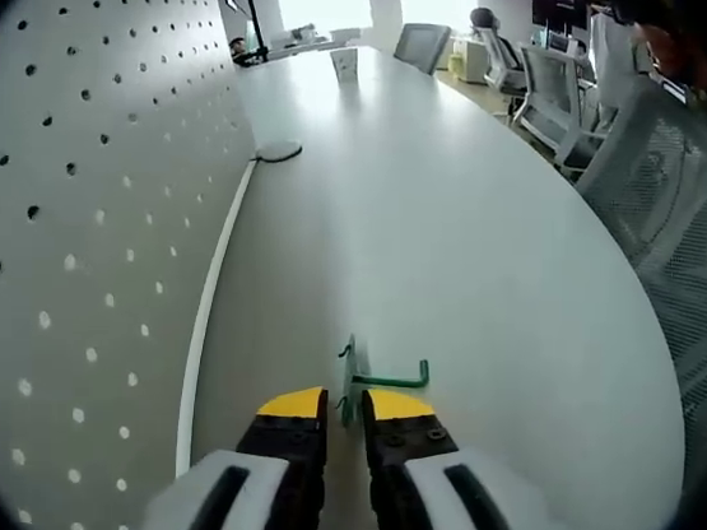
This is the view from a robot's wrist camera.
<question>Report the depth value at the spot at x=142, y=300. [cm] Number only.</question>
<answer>10.0</answer>
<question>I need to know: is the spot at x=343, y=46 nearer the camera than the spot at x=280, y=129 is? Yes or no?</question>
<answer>No</answer>
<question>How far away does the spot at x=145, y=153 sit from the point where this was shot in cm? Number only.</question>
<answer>10.4</answer>
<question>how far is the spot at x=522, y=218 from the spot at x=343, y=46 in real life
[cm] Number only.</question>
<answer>335.0</answer>
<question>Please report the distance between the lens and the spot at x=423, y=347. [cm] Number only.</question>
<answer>13.6</answer>
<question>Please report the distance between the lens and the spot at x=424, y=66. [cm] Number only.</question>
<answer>59.7</answer>
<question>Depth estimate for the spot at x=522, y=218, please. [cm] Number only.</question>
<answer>19.0</answer>
